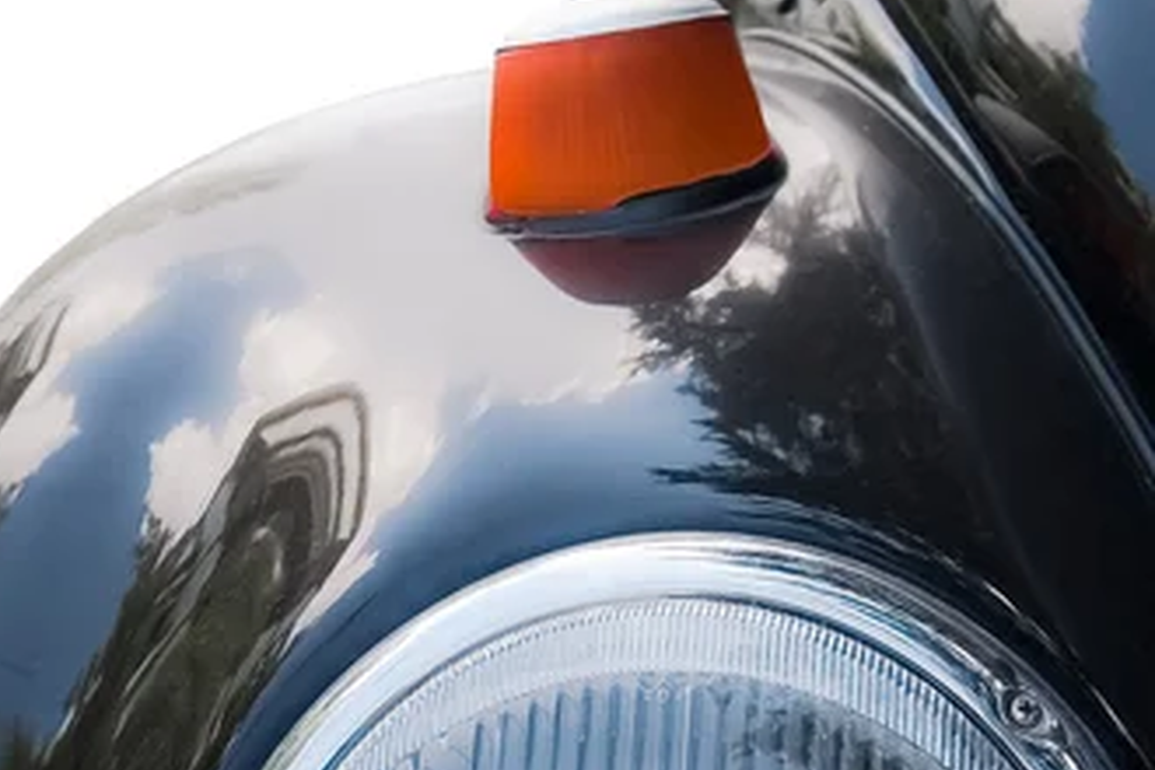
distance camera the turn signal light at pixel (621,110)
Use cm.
About 77.4 cm from the camera.
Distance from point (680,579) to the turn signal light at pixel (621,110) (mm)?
roughly 112 mm
